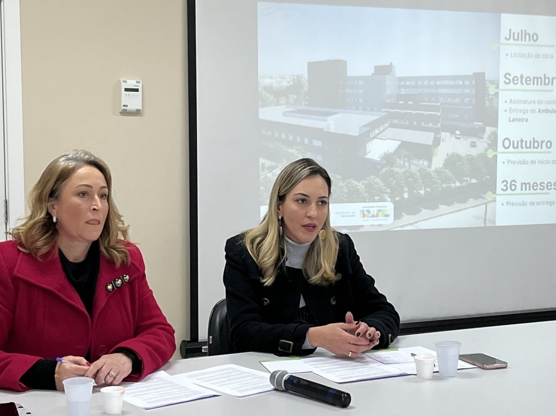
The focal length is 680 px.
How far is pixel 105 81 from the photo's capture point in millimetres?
3613

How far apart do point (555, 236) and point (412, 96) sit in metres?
1.37

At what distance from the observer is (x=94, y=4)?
140 inches

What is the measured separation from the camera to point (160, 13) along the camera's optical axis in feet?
12.0

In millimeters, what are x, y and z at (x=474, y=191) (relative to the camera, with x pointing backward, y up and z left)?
(-4350, 106, -1251)

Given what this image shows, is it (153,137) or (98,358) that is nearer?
(98,358)

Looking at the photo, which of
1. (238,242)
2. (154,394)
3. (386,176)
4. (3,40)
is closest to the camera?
(154,394)

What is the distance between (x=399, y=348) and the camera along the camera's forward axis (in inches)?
86.3

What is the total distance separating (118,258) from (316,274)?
687 mm

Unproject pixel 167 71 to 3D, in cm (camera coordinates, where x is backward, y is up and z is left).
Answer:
(-371, 74, 60)

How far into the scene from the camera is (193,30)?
145 inches

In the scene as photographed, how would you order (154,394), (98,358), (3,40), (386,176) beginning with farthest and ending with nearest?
(386,176)
(3,40)
(98,358)
(154,394)

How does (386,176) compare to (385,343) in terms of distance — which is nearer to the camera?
(385,343)

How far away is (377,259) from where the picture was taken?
4.16m

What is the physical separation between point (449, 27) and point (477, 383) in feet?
9.51

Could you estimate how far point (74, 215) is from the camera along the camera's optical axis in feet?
6.54

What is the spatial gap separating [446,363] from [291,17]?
2557mm

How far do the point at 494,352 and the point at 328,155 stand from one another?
2069 mm

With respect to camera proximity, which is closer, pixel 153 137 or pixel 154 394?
pixel 154 394

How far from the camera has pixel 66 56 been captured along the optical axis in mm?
3539

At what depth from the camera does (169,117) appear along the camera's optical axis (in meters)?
3.73

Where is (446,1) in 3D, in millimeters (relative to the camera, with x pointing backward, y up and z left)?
(-4170, 1265, -1031)

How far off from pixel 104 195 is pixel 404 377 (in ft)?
3.38
